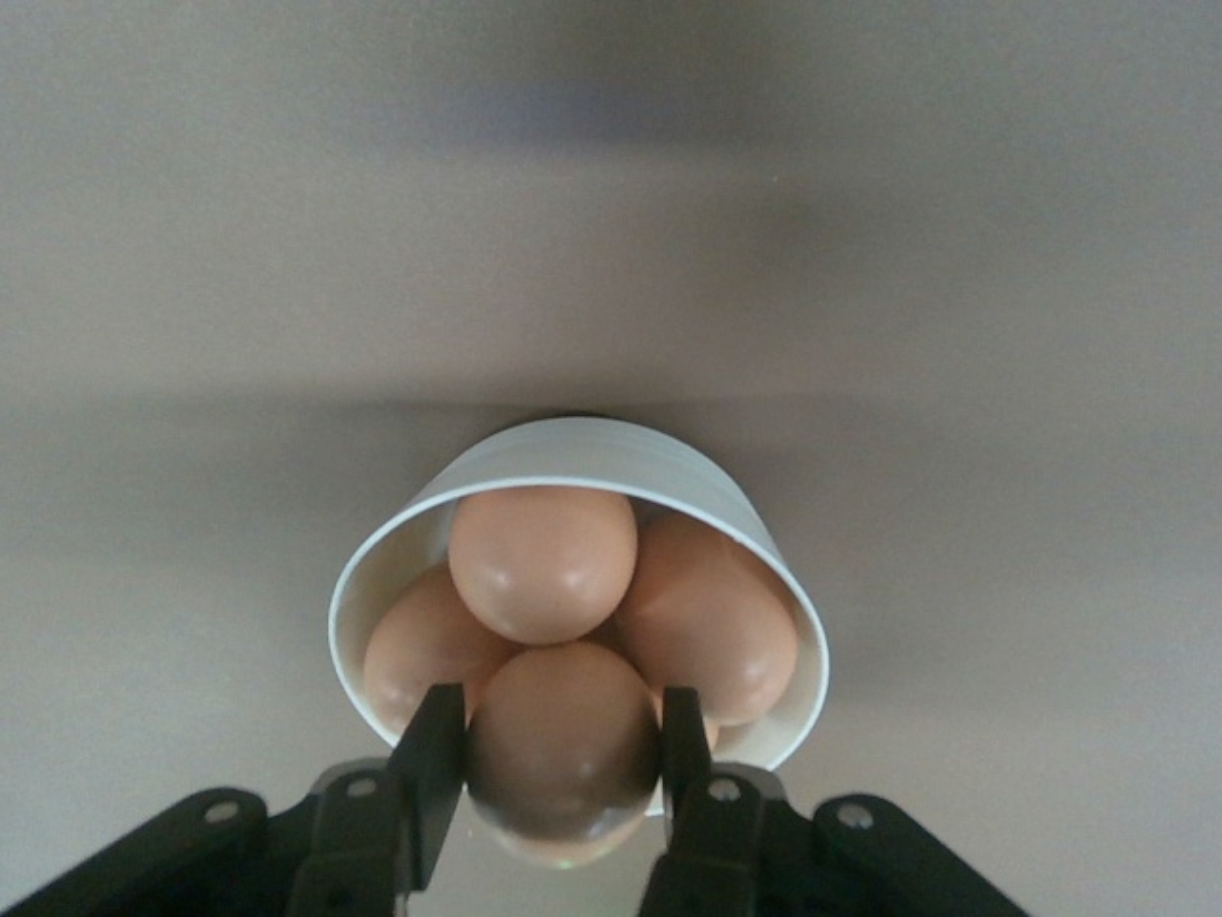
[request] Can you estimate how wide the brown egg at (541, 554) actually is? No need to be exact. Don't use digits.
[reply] Thirty-eight millimetres.
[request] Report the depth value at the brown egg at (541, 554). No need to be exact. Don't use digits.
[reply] One hundred forty-seven millimetres.
